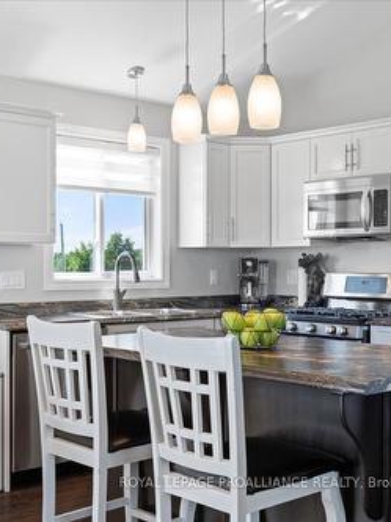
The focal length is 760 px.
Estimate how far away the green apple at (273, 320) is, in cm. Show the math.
Edges: (264, 317), (286, 317)
Actual size ≈ 8.6 cm
Size in the image = 286 − 264 = 22 px
Depth = focal length × actual size ÷ size in the image = 760 × 8.6 ÷ 22 = 297.1 cm
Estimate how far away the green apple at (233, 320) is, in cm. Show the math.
Edges: (221, 322), (245, 322)
Actual size ≈ 9.8 cm
Size in the image = 245 − 221 = 24 px
Depth = focal length × actual size ÷ size in the image = 760 × 9.8 ÷ 24 = 310.3 cm
